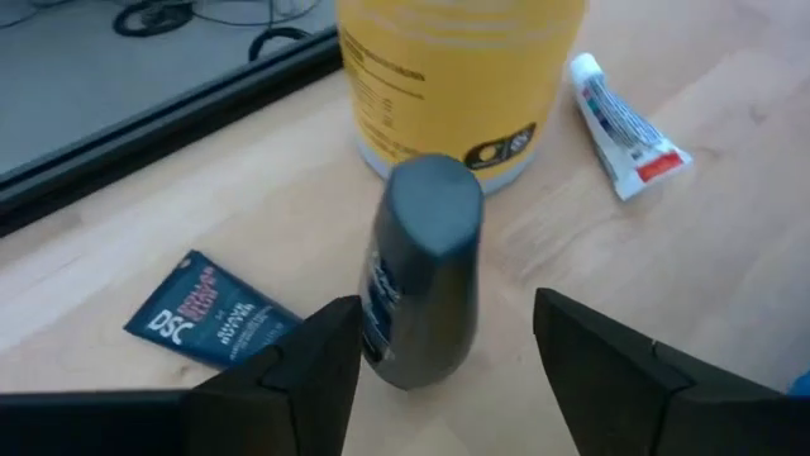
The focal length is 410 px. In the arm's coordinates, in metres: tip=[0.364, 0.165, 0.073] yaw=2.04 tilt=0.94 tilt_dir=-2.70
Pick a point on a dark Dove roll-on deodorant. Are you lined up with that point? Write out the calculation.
Dark Dove roll-on deodorant: pixel (420, 272)
Where the gripper would land, going straight down: (446, 304)
Offset right in the image ≈ -0.008 m
Offset up in the image ≈ 0.002 m
Image right, in the arm's axes = (cos(yaw), sin(yaw)) = (cos(2.04), sin(2.04)) = (-0.452, 0.892)
Image up, in the arm's axes = (-sin(yaw), cos(yaw)) = (-0.892, -0.452)
Move = offset right × image right + offset up × image up = -0.008 × (-0.452, 0.892) + 0.002 × (-0.892, -0.452) = (0.002, -0.008) m
Goal = tip + move = (0.364, 0.165) + (0.002, -0.008) = (0.366, 0.157) m
Distance to move = √(0.002² + (-0.008)²) = 0.008 m
Lined up (within 0.02 m)? 0.008 < 0.02, so yes
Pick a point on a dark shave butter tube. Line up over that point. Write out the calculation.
Dark shave butter tube: pixel (206, 316)
Where the gripper would land, going straight down: (446, 304)
Offset right in the image ≈ -0.093 m
Offset up in the image ≈ 0.022 m, after correcting for the viewing angle (in raw pixels, the point is below the landing spot)
Image right, in the arm's axes = (cos(yaw), sin(yaw)) = (cos(2.04), sin(2.04)) = (-0.452, 0.892)
Image up, in the arm's axes = (-sin(yaw), cos(yaw)) = (-0.892, -0.452)
Move = offset right × image right + offset up × image up = -0.093 × (-0.452, 0.892) + 0.022 × (-0.892, -0.452) = (0.022, -0.093) m
Goal = tip + move = (0.364, 0.165) + (0.022, -0.093) = (0.386, 0.072) m
Distance to move = √(0.022² + (-0.093)²) = 0.096 m
Lined up before the move (within 0.02 m)? 0.096 ≥ 0.02, so no
